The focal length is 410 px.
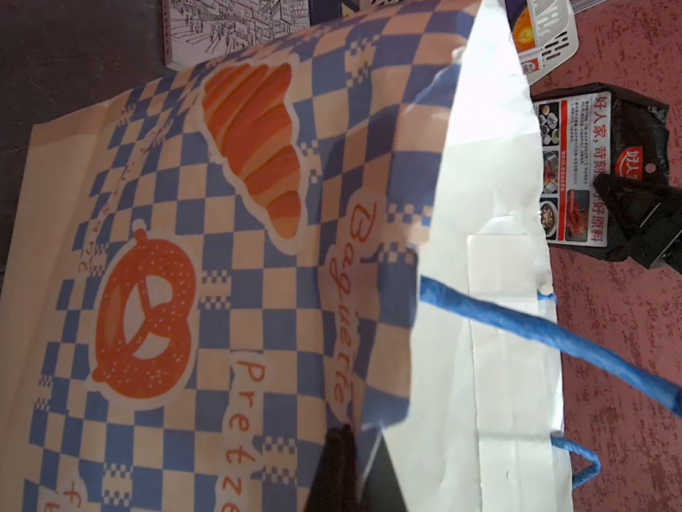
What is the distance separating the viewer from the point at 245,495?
130 mm

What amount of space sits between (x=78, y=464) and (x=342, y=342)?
13.0cm

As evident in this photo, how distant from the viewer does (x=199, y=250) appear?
149 mm

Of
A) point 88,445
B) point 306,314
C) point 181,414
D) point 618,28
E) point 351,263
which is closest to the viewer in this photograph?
point 351,263

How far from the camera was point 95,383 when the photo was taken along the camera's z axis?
6.68 inches

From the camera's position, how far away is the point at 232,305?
13.9cm

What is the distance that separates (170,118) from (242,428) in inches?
4.69

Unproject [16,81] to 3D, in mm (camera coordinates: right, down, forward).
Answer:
(-226, -114, 284)

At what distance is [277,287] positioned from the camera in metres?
0.132

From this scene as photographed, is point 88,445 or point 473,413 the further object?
point 473,413

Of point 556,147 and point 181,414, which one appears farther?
point 556,147

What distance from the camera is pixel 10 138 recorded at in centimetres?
28.0

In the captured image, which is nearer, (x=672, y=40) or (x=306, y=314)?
(x=306, y=314)

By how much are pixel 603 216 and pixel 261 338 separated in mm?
434

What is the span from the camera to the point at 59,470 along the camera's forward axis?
17.7cm

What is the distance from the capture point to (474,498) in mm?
247

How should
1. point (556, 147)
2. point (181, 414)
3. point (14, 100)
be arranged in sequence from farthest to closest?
point (556, 147)
point (14, 100)
point (181, 414)

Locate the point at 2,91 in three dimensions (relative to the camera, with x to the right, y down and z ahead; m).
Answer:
(-0.229, -0.106, 0.277)

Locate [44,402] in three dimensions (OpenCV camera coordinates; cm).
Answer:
(-13.0, 5.9, 19.2)

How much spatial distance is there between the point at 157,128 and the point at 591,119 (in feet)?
1.489

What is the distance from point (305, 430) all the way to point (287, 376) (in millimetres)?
15

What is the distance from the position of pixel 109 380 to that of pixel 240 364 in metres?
0.065

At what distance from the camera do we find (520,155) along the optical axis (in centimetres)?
21.5
